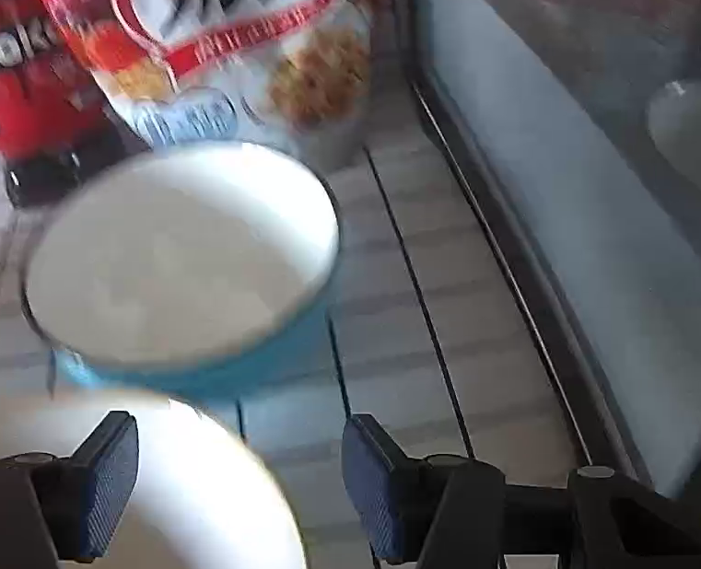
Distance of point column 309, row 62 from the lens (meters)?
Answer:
I'd estimate 0.370 meters.
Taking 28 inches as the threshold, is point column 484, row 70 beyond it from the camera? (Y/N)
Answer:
N.
